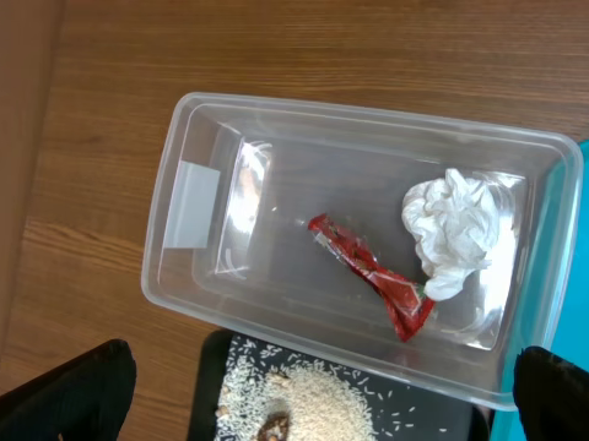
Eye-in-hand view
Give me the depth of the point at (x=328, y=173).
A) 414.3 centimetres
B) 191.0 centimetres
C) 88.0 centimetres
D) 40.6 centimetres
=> D) 40.6 centimetres
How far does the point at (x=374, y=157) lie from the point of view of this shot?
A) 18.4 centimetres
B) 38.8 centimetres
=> B) 38.8 centimetres
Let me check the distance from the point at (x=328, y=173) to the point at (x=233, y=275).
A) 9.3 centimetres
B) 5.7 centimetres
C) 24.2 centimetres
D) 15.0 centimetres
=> D) 15.0 centimetres
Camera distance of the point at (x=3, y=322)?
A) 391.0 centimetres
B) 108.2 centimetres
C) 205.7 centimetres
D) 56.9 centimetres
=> D) 56.9 centimetres
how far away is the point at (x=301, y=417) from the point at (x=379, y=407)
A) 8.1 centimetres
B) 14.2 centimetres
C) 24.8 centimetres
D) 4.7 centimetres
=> A) 8.1 centimetres
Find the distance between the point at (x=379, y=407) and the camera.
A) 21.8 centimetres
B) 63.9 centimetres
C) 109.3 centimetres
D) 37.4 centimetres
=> D) 37.4 centimetres
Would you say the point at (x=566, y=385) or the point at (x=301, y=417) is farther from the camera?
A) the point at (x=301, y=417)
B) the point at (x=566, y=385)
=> A) the point at (x=301, y=417)
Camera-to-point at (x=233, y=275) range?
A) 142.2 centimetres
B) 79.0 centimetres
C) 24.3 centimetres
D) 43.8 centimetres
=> D) 43.8 centimetres
